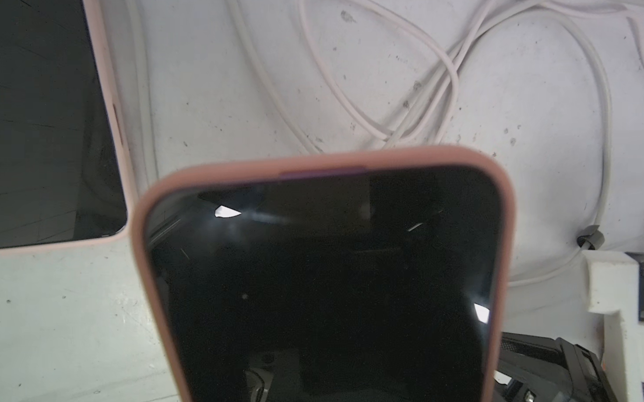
depth at pixel (142, 354) (mm) = 174
pixel (596, 20) distance from lens (mm) = 223
depth to pixel (11, 26) (mm) = 135
